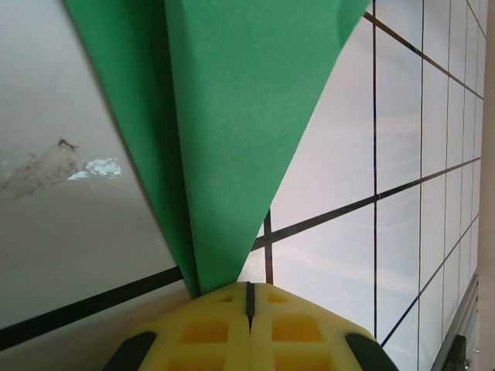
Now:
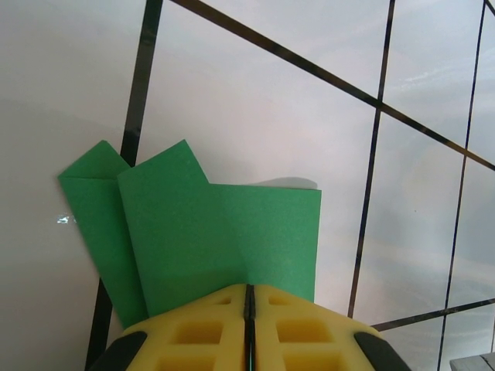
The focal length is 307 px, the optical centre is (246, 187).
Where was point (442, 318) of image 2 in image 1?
[371, 24]
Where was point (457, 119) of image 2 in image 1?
out of view
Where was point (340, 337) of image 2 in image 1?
on the gripper
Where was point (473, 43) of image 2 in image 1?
out of view
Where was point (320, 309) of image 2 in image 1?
on the gripper
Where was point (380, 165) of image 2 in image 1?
out of view
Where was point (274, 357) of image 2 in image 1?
on the gripper
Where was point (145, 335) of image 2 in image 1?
on the gripper
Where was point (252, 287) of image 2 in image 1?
on the gripper
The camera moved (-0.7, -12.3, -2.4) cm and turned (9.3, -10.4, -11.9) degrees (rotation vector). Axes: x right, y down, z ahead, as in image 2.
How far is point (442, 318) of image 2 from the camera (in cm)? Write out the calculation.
Match in image 1: (371, 24)
Lens distortion: small
With the camera's turn undone = (371, 24) rotated by (-9.3, 10.4, 11.9) degrees = (459, 105)
Disparity in y = 105 - 318 = -213 px
Pixels from centre = 105 - 187 = -82 px
Depth = (focal length * move down - pixels from centre * move ahead) / disparity = (307 * (-12.3) - (-82) * (-2.4)) / (-213) = (-3776.1 - 196.8) / (-213) = -3972.9 / (-213) = 18.7 cm
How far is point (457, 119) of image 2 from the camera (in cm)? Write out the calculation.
Match in image 1: out of view, so can't triangulate
Depth by eye ≈ 18.1 cm
